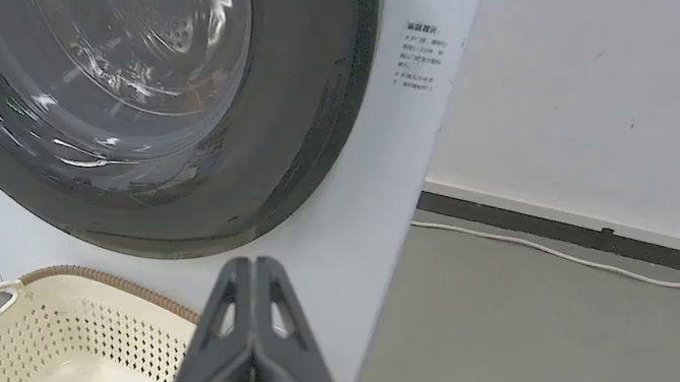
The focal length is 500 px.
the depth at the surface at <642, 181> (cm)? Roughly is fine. 97 centimetres.
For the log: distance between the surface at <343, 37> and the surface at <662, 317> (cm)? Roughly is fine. 85 centimetres.
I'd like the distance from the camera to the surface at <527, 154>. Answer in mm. 985 millimetres.
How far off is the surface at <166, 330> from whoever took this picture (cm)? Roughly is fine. 57 centimetres.
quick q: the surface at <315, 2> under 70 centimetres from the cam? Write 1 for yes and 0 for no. 1
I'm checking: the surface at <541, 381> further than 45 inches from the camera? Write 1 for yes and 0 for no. 0
